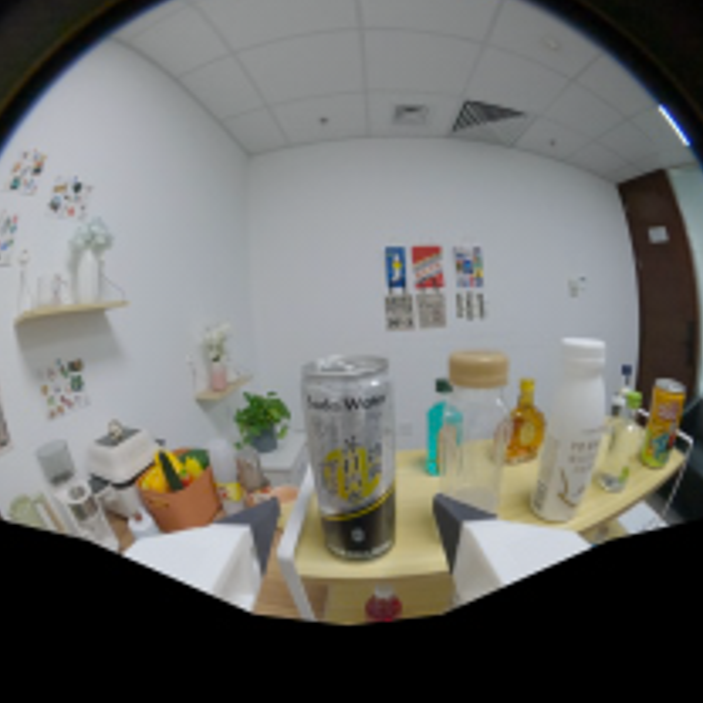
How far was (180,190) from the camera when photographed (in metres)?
1.077

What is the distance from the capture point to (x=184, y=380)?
1167 mm

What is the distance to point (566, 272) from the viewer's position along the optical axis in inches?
71.75

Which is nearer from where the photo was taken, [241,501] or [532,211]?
[241,501]

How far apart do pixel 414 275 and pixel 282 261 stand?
0.908 m

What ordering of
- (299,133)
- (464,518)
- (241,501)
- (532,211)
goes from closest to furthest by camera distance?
(464,518) < (241,501) < (299,133) < (532,211)

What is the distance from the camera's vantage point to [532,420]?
0.271 metres

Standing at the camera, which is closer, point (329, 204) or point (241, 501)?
point (241, 501)

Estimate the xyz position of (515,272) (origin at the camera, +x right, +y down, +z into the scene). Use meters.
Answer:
(1.189, -0.585, 1.856)

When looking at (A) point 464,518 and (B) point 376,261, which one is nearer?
(A) point 464,518

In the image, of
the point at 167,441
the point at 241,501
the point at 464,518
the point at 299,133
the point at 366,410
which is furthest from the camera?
the point at 299,133

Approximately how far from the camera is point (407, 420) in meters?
2.055

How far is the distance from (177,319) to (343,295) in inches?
43.78

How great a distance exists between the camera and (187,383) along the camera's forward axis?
3.918 ft

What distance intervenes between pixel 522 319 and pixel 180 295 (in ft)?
7.045

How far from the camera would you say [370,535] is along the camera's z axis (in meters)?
0.166

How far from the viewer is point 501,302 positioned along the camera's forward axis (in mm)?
1892

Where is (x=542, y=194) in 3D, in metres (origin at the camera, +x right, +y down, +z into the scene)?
(1.547, -1.291, 1.747)

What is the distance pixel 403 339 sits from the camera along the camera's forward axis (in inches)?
77.73

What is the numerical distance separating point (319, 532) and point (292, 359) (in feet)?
6.159

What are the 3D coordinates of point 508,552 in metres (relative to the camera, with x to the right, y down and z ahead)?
(0.046, 0.058, 0.062)

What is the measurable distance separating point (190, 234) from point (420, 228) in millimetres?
1440

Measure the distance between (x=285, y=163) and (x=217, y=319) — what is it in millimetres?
1301
